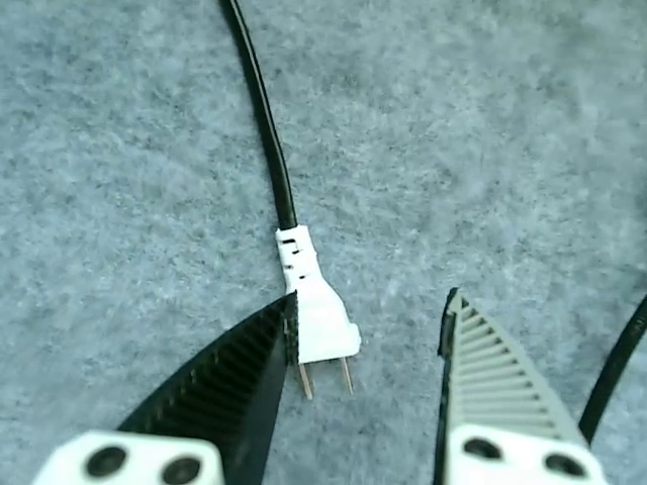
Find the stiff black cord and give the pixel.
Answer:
(266, 132)

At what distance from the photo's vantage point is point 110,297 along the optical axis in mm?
138

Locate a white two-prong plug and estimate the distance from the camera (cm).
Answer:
(320, 322), 13.4 cm

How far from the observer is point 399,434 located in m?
0.153

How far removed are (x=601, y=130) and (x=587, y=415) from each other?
0.089m

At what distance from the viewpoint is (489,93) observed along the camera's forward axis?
0.439ft

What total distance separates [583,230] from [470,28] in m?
0.070

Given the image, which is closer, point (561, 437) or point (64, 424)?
point (561, 437)

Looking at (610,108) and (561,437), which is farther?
(610,108)

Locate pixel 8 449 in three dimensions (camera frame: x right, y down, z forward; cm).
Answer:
(-10.1, 6.6, 14.5)

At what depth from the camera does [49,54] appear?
0.410 feet

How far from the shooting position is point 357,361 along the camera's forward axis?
0.147 metres

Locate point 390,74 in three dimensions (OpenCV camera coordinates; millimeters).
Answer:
(19, -49, 131)

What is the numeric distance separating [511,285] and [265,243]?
0.258 ft

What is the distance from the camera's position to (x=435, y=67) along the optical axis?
13.2cm

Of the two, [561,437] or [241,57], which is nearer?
[561,437]

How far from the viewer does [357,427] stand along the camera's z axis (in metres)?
0.152

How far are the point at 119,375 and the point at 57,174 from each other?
6.3 cm

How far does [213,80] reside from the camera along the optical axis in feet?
0.423
